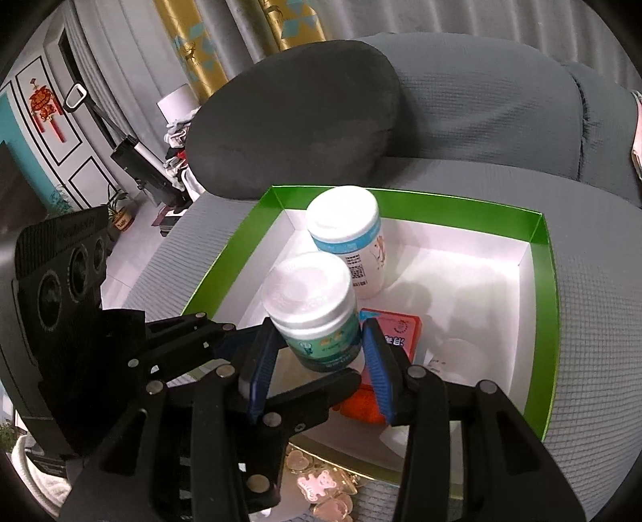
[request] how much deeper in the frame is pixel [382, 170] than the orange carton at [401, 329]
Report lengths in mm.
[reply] 182 mm.
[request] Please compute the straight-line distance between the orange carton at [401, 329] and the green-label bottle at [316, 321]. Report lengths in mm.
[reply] 94 mm.
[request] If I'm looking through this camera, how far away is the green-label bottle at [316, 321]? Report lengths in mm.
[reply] 90 mm.
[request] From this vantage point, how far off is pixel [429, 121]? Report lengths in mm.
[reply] 328 mm.
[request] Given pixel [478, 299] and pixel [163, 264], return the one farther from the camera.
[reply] Pixel [163, 264].
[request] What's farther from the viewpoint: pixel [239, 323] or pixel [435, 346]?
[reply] Pixel [239, 323].
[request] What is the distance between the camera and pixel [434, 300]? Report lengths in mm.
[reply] 200 mm.
